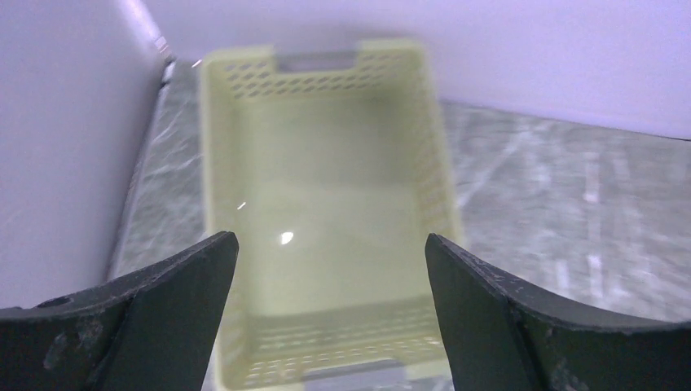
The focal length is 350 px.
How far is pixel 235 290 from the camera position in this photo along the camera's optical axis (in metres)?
0.348

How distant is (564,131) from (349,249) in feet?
0.958

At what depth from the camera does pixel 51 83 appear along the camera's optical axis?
264 mm

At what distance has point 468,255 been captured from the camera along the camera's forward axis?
0.112 m

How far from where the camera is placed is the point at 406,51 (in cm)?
34.6

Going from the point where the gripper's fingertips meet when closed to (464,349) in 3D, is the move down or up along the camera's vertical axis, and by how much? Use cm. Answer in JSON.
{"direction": "down", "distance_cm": 2.7}

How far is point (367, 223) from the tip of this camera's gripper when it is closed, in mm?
227

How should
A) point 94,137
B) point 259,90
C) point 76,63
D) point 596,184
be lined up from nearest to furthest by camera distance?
point 76,63 < point 94,137 < point 259,90 < point 596,184

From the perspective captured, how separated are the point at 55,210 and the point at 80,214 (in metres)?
0.030

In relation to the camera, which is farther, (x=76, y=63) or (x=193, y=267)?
(x=76, y=63)

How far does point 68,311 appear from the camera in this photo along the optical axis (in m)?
0.065

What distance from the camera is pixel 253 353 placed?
33.9 cm

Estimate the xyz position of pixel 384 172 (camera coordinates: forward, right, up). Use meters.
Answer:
(0.387, 0.044, 0.028)

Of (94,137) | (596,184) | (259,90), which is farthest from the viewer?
(596,184)

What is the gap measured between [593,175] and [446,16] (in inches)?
10.24

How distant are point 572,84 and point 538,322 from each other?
1.308 ft

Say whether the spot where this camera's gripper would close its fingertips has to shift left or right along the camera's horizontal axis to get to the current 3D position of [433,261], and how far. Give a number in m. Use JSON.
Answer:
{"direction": "right", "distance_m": 0.041}

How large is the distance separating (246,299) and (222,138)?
0.542ft

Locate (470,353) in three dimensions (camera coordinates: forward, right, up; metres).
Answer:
(0.098, 0.035, -0.044)

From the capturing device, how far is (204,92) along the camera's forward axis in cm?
32.6

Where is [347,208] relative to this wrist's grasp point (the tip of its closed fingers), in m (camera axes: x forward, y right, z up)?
(0.226, 0.009, 0.005)

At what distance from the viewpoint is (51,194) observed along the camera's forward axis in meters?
0.278

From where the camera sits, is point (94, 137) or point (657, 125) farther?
point (657, 125)

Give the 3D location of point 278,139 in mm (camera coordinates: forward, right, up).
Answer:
(386, -72, 64)

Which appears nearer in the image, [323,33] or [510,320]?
[510,320]

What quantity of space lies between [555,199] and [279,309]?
0.326m

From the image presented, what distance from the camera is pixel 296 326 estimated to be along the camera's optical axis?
1.137 feet
